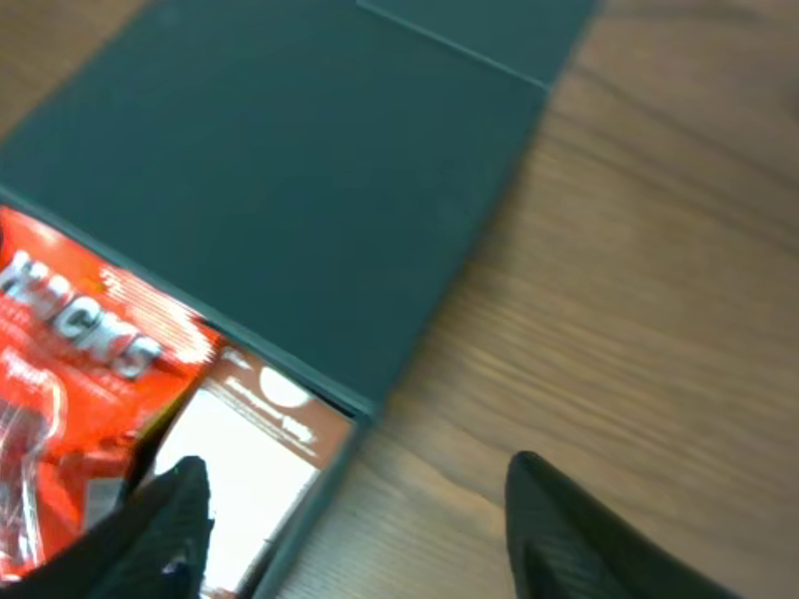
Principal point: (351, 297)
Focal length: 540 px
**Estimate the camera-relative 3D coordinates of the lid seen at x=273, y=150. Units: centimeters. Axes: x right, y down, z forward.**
(-3.4, -6.5, 24.1)

